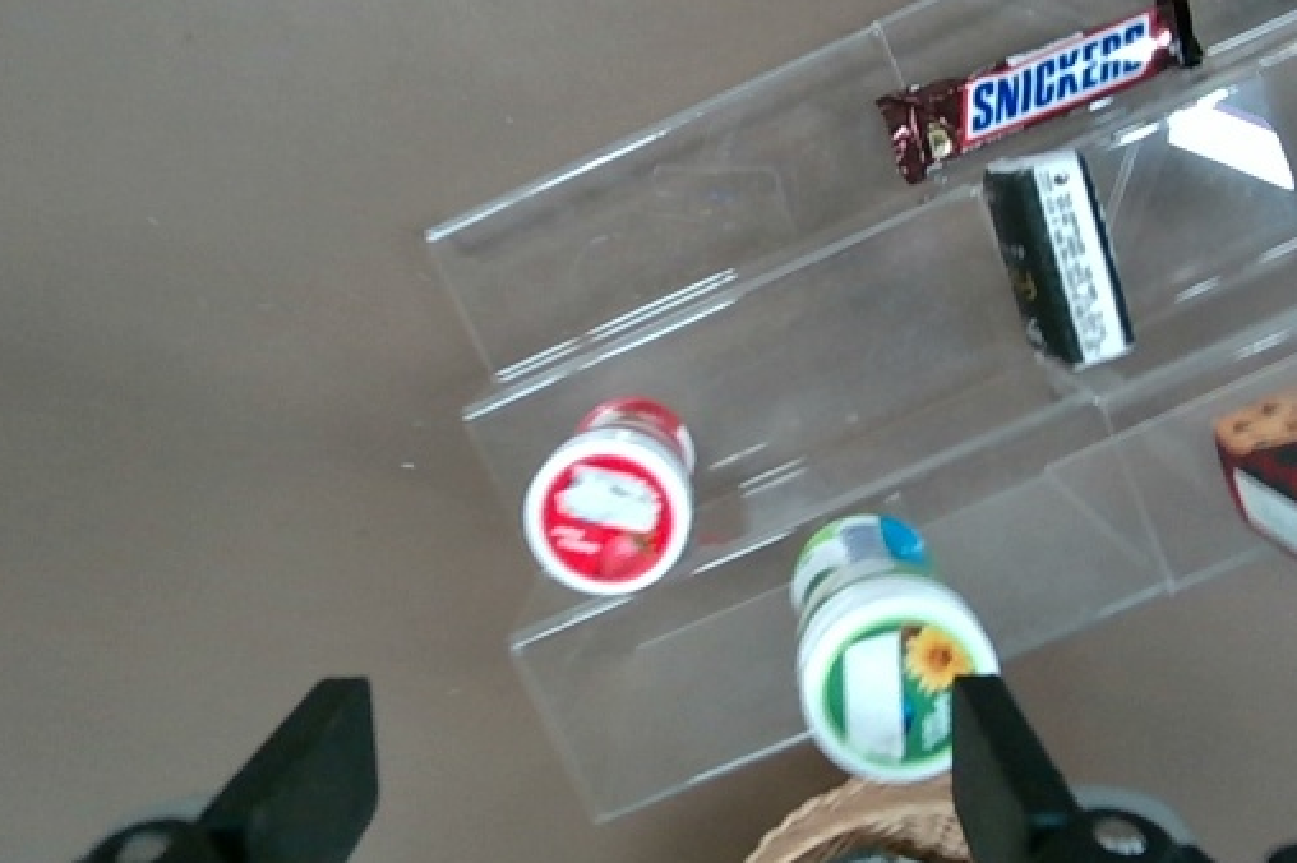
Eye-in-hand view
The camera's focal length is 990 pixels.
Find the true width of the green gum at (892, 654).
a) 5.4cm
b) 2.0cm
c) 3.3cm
a
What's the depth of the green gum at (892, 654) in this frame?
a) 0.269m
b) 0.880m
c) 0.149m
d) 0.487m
a
